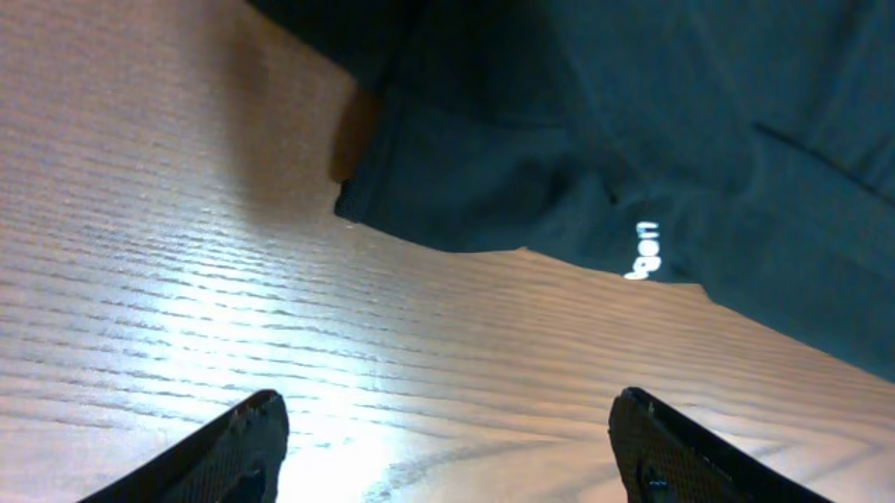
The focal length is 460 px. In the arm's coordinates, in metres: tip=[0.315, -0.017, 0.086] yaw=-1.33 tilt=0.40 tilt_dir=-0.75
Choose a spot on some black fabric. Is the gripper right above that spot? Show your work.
Black fabric: at (635, 137)
Where the gripper would land: (367, 278)
Offset right in the picture ≈ 0.124 m
Offset up in the picture ≈ 0.057 m
Picture right, in the arm's axes = (cos(yaw), sin(yaw)) = (cos(-1.33), sin(-1.33)) = (0.238, -0.971)
Picture up, in the arm's axes = (-sin(yaw), cos(yaw)) = (0.971, 0.238)
Move = offset right × picture right + offset up × picture up = 0.124 × (0.238, -0.971) + 0.057 × (0.971, 0.238) = (0.085, -0.107) m
Goal = tip + move = (0.315, -0.017) + (0.085, -0.107) = (0.400, -0.124) m
Distance to move = √(0.085² + (-0.107)²) = 0.137 m
Lined up (within 0.02 m)? 0.137 ≥ 0.02, so no
